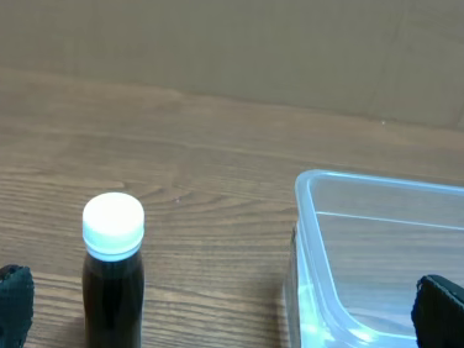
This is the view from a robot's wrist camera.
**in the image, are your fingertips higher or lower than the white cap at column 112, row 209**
Lower

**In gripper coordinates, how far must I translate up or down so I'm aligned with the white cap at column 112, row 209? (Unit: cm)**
down 4.1

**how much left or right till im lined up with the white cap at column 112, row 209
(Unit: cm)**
left 5.3

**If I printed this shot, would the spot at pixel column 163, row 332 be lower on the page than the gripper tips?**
Yes

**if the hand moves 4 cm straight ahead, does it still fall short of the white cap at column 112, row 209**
Yes

